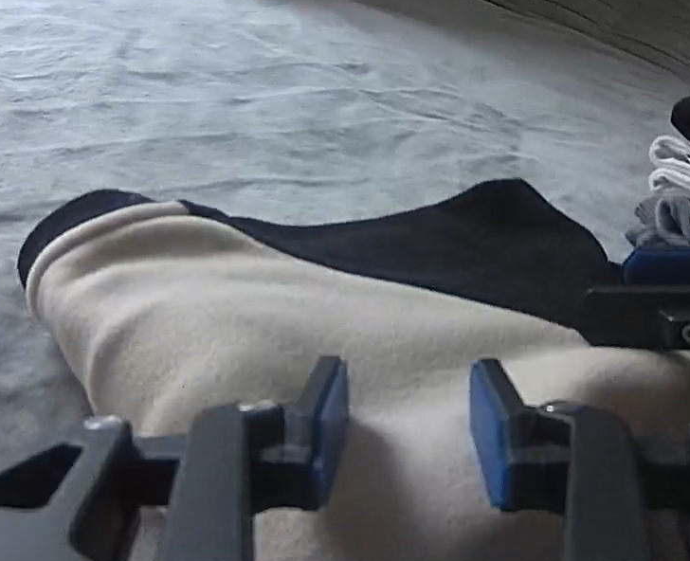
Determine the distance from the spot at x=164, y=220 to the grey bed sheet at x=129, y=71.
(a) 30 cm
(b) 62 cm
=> a
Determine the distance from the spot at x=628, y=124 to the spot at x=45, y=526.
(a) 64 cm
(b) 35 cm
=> a
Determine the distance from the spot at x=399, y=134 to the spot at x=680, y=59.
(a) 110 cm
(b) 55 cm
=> b
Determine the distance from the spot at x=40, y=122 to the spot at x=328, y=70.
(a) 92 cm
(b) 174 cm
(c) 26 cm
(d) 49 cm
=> c
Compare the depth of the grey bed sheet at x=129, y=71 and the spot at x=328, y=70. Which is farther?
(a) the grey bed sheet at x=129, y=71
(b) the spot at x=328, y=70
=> b
